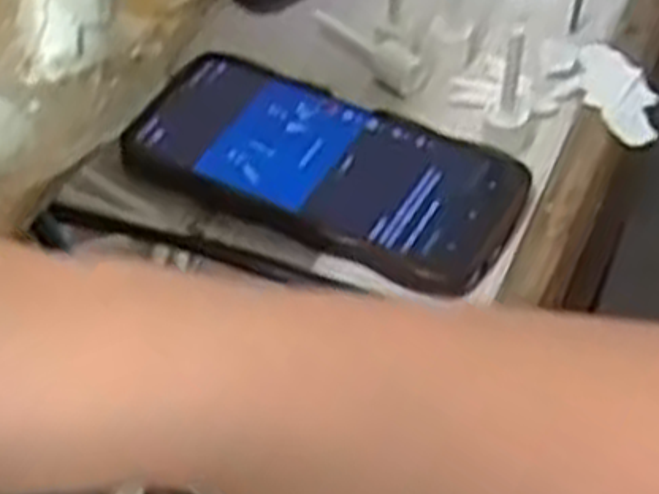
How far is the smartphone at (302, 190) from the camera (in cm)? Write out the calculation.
Edge pixels: (149, 104), (508, 239)
Physical size across the view ≈ 16.6 cm
Apparent size = √((508 − 149)² + (239 − 104)²) = 384 px
Focal length ≈ 1250 px
Depth = focal length × physical size / apparent size = 1250 × 16.6 / 384 = 54.0 cm
